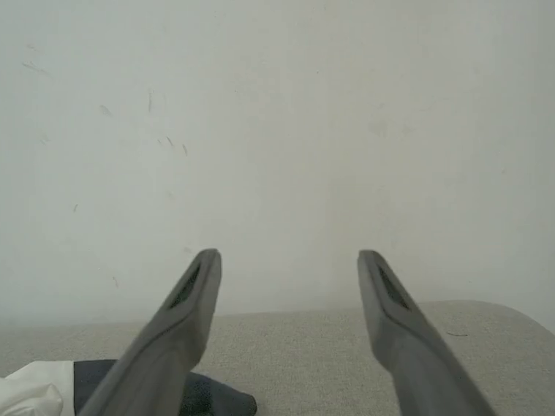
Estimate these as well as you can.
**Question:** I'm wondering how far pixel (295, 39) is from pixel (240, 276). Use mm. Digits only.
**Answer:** 341

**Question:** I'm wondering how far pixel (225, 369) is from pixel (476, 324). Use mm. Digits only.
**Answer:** 277

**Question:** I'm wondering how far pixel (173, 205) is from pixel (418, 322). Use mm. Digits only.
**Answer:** 481

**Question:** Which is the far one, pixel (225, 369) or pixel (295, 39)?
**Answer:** pixel (295, 39)

